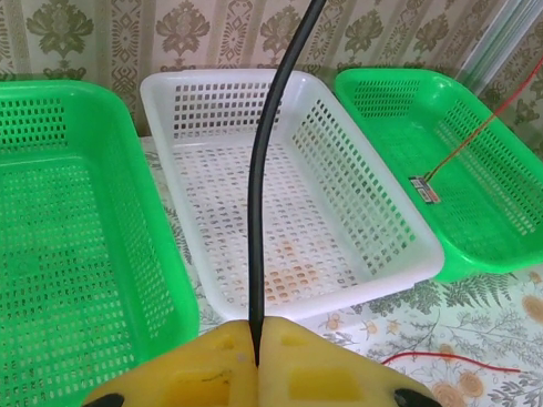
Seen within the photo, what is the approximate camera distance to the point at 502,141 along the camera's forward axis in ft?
2.24

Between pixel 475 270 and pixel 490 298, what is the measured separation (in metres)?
0.12

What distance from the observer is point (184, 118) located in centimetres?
58.5

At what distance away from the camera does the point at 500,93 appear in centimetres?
79.7

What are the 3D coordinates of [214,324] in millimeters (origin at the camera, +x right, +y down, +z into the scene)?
(-61, 127, 459)

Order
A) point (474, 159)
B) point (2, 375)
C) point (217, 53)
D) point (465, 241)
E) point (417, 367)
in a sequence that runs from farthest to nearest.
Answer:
point (474, 159), point (465, 241), point (217, 53), point (417, 367), point (2, 375)

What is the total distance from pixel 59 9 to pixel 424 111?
613mm

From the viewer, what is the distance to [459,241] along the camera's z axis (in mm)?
637

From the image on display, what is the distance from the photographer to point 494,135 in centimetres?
69.3

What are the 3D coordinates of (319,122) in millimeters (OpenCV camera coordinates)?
(68, -115, 613)

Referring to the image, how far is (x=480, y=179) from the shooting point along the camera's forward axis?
722mm

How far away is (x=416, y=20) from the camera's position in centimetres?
67.3

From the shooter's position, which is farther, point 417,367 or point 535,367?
point 535,367

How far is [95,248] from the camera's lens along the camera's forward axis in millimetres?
472

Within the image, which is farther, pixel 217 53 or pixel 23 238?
pixel 217 53

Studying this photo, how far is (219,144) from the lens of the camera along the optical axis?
628 mm

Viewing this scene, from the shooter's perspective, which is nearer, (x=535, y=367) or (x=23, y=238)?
(x=23, y=238)

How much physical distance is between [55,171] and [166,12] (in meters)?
0.24

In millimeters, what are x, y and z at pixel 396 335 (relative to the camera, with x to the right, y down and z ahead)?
(144, 152, 512)

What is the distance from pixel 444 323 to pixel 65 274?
1.456 ft

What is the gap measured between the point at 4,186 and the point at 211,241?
0.25 metres

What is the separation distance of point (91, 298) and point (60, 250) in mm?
69

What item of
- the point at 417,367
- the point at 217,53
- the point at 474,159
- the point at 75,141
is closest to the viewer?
the point at 417,367
